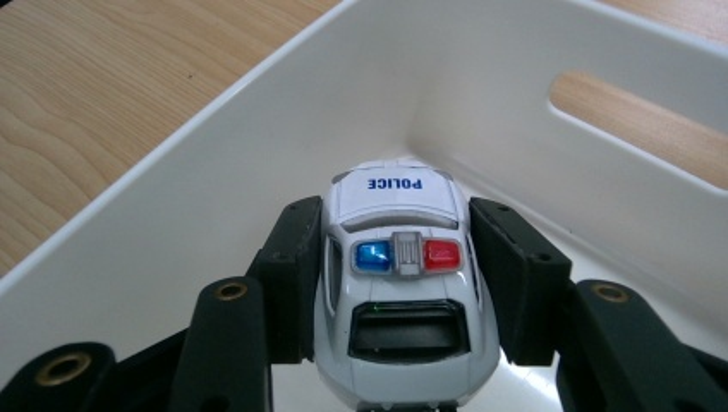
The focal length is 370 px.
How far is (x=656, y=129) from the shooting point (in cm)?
20.0

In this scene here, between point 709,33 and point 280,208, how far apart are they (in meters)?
0.280

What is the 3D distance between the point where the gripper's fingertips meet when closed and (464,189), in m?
0.087

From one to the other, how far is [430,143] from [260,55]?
5.12 inches

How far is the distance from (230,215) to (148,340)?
50 millimetres

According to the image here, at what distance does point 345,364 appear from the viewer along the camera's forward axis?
76mm

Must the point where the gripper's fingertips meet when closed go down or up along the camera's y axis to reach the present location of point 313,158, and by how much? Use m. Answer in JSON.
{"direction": "up", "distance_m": 0.027}

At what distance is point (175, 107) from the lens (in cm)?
22.5

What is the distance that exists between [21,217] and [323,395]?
7.40 inches

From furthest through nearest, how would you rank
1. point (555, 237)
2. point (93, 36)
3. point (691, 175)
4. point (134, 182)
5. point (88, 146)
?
point (93, 36)
point (88, 146)
point (555, 237)
point (691, 175)
point (134, 182)

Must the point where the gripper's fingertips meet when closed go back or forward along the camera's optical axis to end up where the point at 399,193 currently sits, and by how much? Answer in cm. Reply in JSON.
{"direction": "back", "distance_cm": 1.9}

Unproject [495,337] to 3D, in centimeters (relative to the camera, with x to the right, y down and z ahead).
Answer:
(3.0, 2.9, 8.3)

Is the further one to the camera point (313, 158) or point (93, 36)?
point (93, 36)

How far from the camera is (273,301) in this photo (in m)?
0.074

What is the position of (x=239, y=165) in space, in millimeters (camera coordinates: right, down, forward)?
(-39, -13, 117)

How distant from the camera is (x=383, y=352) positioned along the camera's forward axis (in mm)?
77

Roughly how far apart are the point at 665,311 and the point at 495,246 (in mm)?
126

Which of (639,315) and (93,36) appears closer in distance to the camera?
(639,315)

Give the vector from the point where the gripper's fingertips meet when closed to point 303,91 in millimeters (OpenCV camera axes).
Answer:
(-28, -46, 9)

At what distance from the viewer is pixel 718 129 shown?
0.110 m

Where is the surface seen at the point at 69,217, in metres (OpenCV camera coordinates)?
(-0.156, 0.005, 0.197)

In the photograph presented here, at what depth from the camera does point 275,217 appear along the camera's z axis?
14.5cm

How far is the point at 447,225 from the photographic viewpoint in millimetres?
91

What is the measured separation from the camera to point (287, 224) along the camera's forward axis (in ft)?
0.289

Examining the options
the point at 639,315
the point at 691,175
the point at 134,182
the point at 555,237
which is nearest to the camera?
the point at 639,315

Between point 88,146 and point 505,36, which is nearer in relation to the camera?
point 505,36

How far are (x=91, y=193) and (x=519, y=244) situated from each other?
0.721 ft
